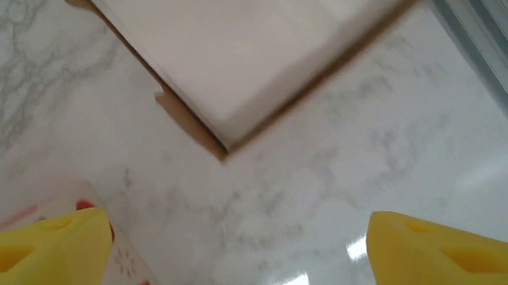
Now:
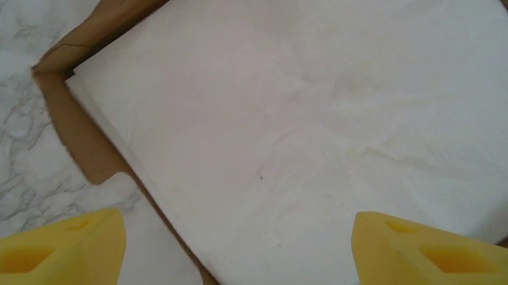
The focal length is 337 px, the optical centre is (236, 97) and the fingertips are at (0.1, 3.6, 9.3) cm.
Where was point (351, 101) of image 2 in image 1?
out of view
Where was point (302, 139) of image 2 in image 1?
out of view
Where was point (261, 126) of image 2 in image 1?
out of view
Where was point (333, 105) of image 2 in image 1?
out of view
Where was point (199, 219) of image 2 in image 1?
[154, 39]
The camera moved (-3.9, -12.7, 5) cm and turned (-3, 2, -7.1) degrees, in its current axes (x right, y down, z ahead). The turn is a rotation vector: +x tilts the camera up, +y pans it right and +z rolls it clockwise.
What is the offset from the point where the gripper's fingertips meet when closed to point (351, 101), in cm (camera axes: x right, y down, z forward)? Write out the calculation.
Same point in image 1: out of view, so can't triangulate
Depth ≈ 17.0 cm
Right of the camera = (x - centre x) * depth / focal length = (351 - 236) * 17.0 / 337 = 5.8 cm
Down from the camera = (y - centre y) * depth / focal length = (101 - 97) * 17.0 / 337 = 0.2 cm
From the fingertips = (right, down, depth) - fingertips = (5.8, 0.2, 17.0) - (0.1, 3.6, 9.3) = (5.7, -3.4, 7.7) cm
Between the fingers? no
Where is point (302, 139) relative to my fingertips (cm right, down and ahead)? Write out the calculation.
Same point in image 1: out of view, so can't triangulate
Depth ≈ 17.4 cm
Right of the camera = (x - centre x) * depth / focal length = (302 - 236) * 17.4 / 337 = 3.4 cm
Down from the camera = (y - centre y) * depth / focal length = (139 - 97) * 17.4 / 337 = 2.2 cm
From the fingertips = (right, down, depth) - fingertips = (3.4, 2.2, 17.4) - (0.1, 3.6, 9.3) = (3.3, -1.4, 8.1) cm
Between the fingers? no
